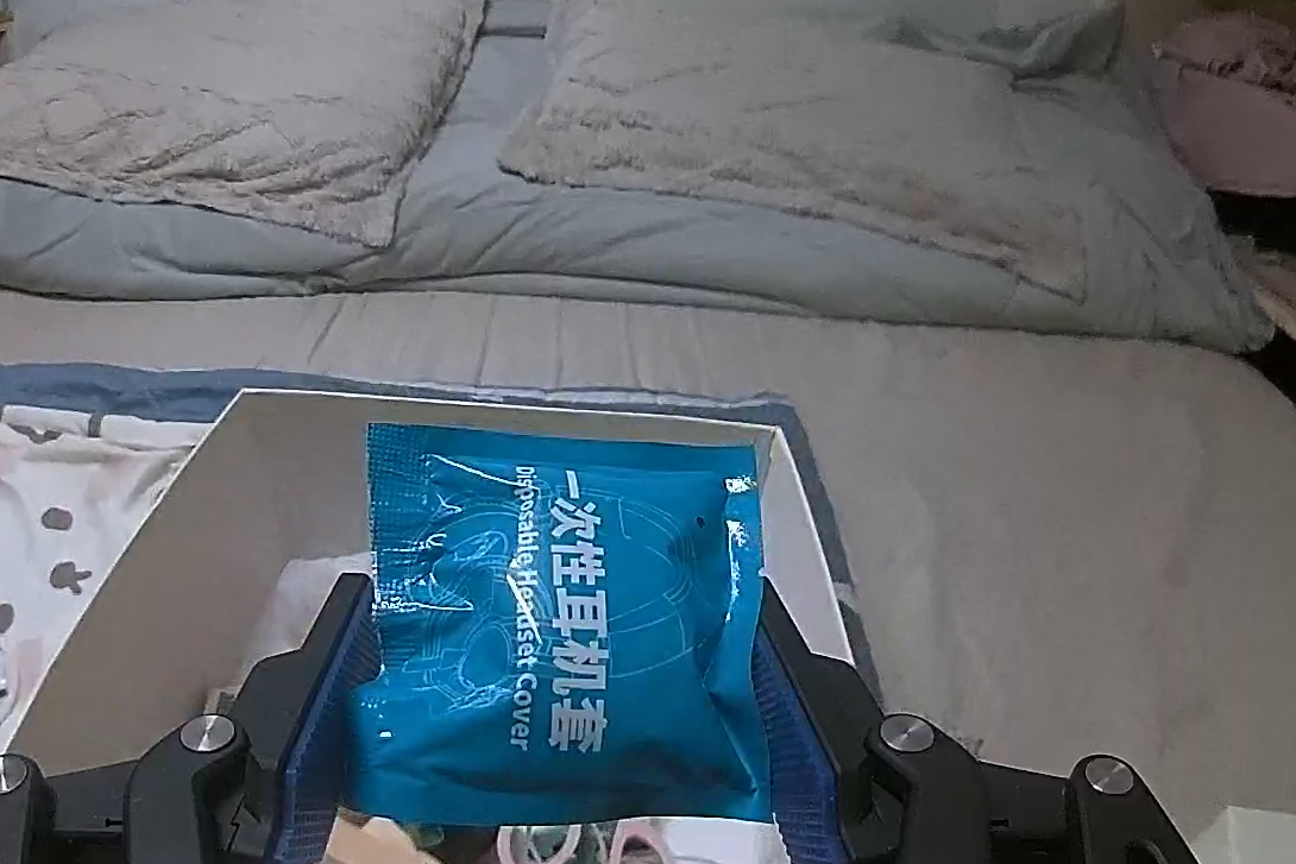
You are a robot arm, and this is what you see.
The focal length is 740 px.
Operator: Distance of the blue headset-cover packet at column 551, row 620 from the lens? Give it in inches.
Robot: About 3.8 in
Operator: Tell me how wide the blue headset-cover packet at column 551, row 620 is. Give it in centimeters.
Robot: About 5.7 cm
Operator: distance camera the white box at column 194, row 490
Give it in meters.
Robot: About 0.292 m
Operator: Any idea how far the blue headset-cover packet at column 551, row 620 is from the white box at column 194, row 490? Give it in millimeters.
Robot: About 251 mm
